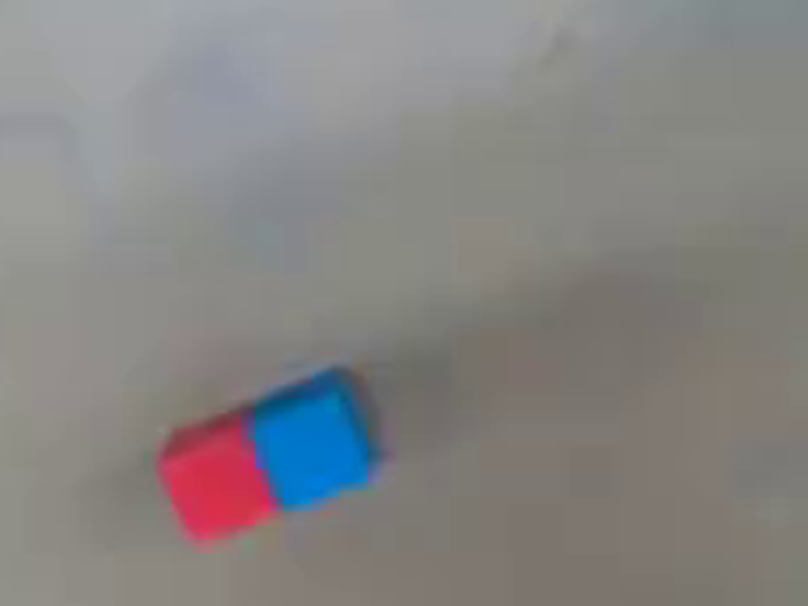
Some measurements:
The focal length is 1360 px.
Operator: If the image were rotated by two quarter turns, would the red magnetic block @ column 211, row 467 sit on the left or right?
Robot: right
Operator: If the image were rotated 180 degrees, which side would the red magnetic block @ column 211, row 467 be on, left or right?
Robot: right
